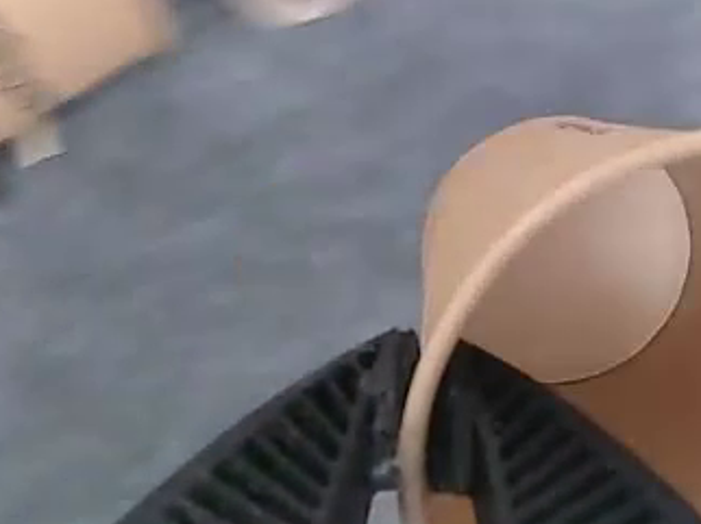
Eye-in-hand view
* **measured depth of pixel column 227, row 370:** 11.8 in
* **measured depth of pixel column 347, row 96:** 12.1 in
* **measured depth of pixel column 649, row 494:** 3.8 in
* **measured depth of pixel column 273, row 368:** 12.0 in
